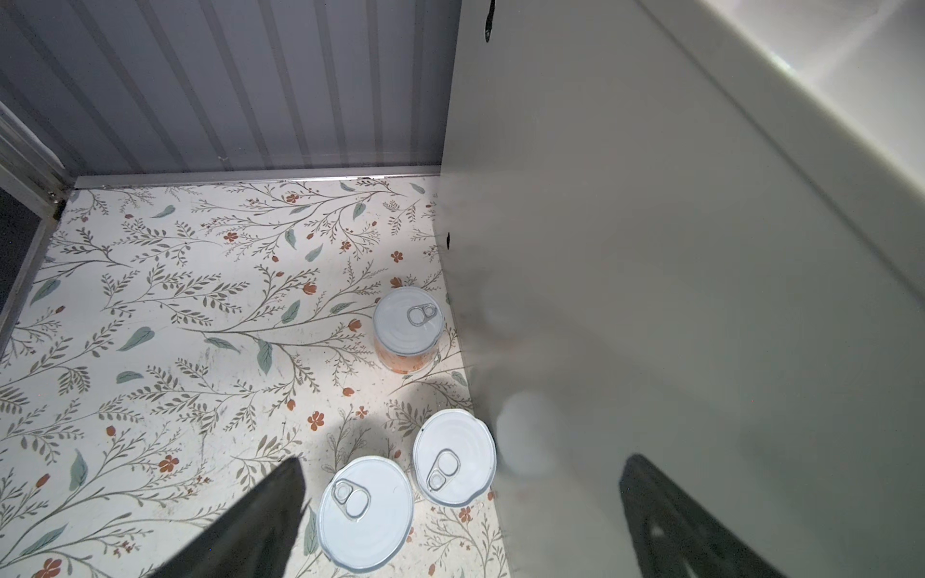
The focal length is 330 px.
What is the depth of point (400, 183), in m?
0.516
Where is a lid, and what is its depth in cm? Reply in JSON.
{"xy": [367, 500], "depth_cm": 26.4}
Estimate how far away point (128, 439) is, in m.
0.304
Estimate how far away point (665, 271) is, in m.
0.108
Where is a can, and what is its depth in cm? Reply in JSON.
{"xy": [406, 316], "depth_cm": 34.5}
